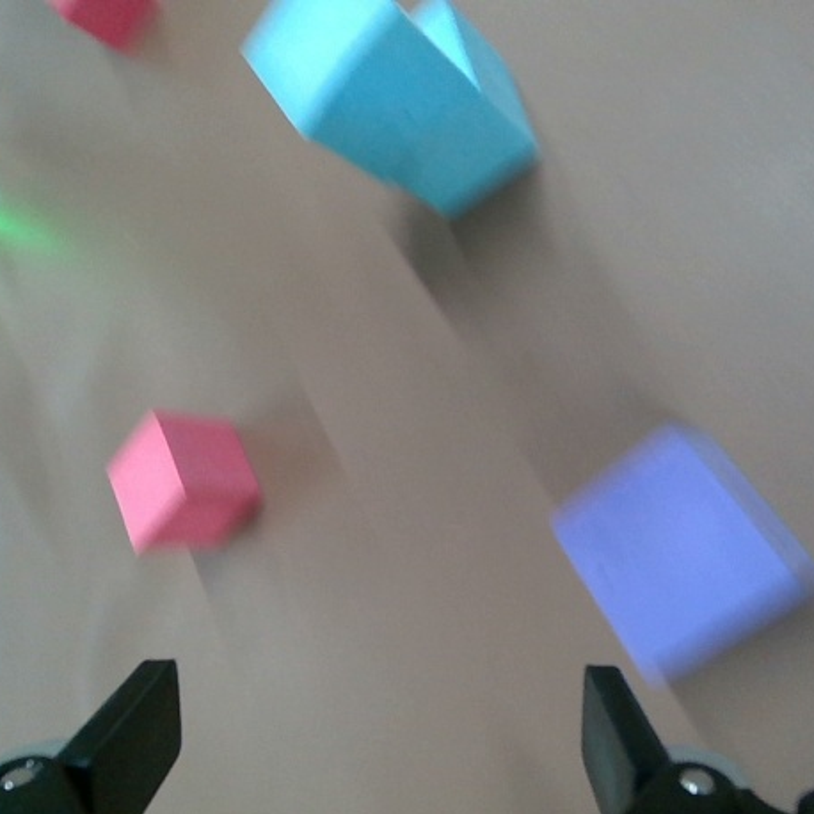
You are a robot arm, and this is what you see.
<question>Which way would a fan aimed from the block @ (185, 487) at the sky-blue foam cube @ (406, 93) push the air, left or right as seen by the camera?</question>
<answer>Right</answer>
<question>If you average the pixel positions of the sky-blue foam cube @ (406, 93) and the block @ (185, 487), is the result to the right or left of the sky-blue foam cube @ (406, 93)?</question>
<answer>Left</answer>
